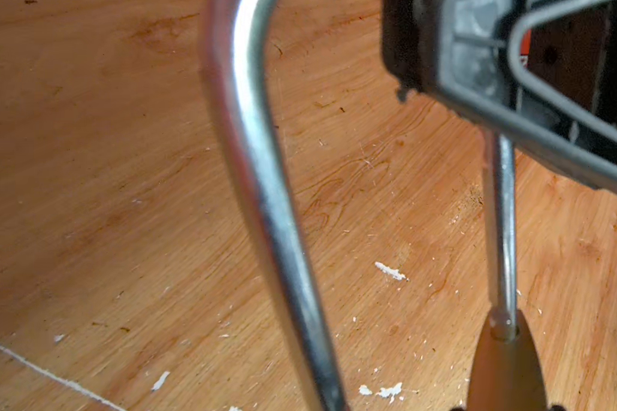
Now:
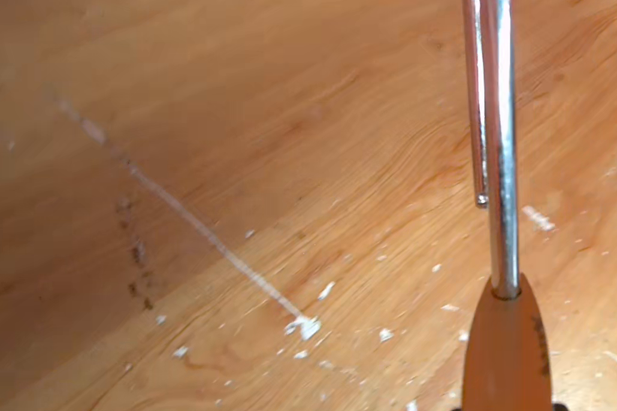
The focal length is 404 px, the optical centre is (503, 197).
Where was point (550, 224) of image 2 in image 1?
[402, 275]
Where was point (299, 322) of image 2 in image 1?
out of view
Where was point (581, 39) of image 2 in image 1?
[418, 109]
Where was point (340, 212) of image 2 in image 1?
[174, 298]
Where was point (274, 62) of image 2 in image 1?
[86, 157]
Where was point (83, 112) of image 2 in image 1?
out of view
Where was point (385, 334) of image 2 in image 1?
out of view
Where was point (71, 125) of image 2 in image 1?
out of view
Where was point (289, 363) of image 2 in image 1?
out of view
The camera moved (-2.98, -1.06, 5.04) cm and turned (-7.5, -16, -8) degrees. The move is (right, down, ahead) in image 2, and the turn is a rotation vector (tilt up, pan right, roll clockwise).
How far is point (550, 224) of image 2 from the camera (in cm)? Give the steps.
Same point in image 1: (402, 275)
Lens distortion: small
Without the rotation = (402, 275) rotated by (7.5, 16, 8) degrees = (512, 213)
Disparity in x = 512 - 550 = -38 px
Pixels from centre = 512 - 503 = 9 px
Depth = (focal length * move right - pixels from centre * move ahead) / disparity = (404 * (-2.98) - 9 * 5.04) / (-38) = (-1203.92 - 45.36) / (-38) = -1249.28 / (-38) = 32.9 cm
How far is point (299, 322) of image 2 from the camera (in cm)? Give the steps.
Same point in image 1: out of view, so can't triangulate
Depth: about 23.1 cm
